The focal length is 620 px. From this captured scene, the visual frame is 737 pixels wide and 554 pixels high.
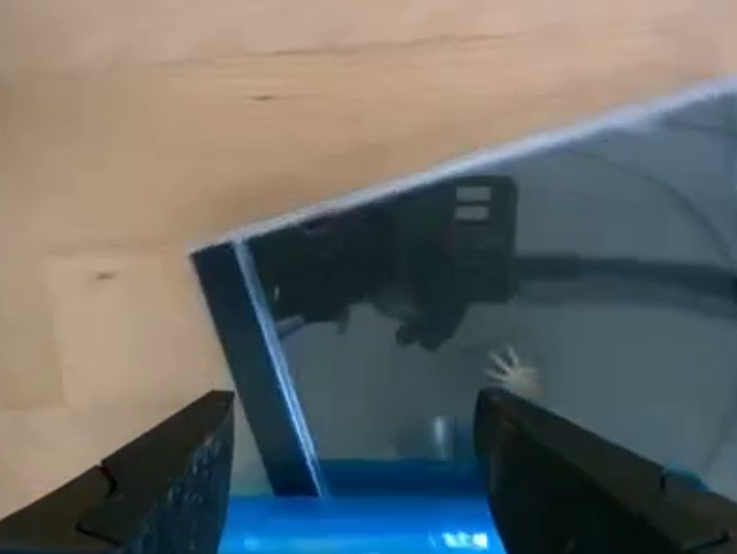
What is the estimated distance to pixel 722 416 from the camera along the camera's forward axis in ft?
0.641

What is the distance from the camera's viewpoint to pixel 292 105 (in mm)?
165

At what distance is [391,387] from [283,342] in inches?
1.38

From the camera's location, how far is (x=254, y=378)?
0.586 feet

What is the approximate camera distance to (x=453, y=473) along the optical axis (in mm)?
191

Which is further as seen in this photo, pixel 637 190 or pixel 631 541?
pixel 637 190

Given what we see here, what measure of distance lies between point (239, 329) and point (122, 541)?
121 millimetres

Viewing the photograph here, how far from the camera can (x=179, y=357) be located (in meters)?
0.175

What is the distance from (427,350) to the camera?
0.182 metres

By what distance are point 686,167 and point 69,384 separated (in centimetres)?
18.5

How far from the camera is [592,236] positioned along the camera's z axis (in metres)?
0.180

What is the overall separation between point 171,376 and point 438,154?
99 millimetres

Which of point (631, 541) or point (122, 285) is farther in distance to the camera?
point (122, 285)

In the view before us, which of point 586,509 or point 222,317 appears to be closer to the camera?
point 586,509

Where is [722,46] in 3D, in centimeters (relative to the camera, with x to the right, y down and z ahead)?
(9.0, -5.9, 17.4)

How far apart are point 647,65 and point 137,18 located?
5.24 inches

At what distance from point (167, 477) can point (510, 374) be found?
0.441 feet

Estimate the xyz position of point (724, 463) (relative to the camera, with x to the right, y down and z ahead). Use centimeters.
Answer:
(10.7, 5.7, 20.0)

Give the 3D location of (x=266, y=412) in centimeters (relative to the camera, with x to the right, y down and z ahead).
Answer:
(-3.1, 4.1, 18.1)

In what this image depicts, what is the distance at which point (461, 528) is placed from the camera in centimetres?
16.8

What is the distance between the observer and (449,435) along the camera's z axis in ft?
0.619
